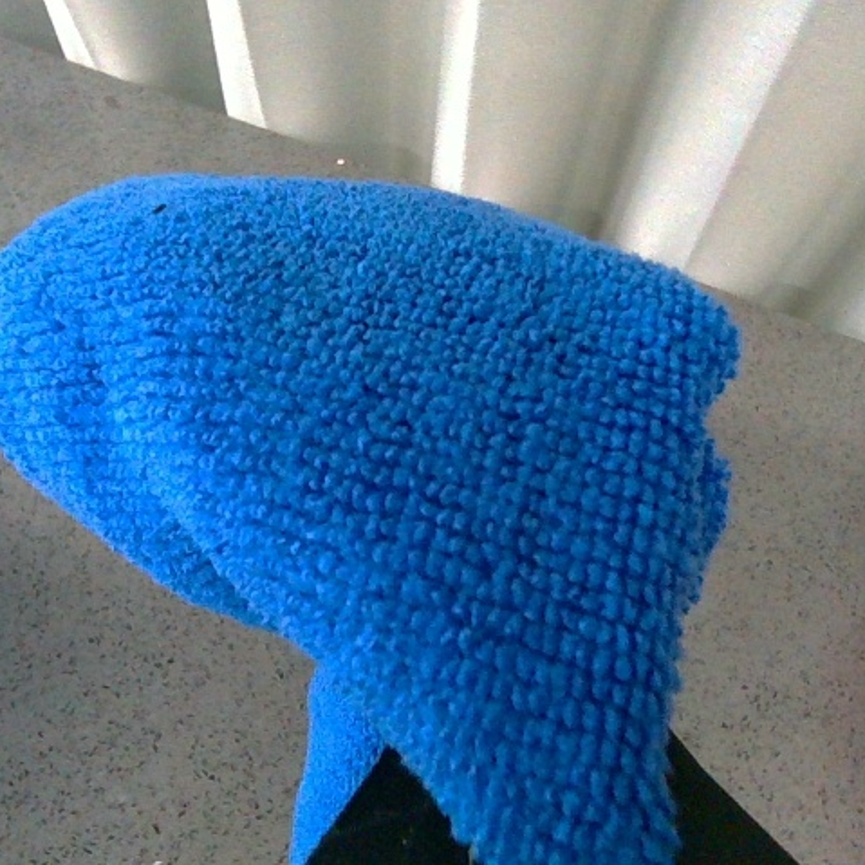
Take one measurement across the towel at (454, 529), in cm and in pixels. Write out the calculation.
Real span ≈ 7.5 cm
Endpoints: (64, 507), (713, 545)
Span in the image = sqrt((713 - 64)^2 + (545 - 507)^2) = 650 px
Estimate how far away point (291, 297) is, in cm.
7.9
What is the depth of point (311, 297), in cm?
7.8
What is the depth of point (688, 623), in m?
0.345
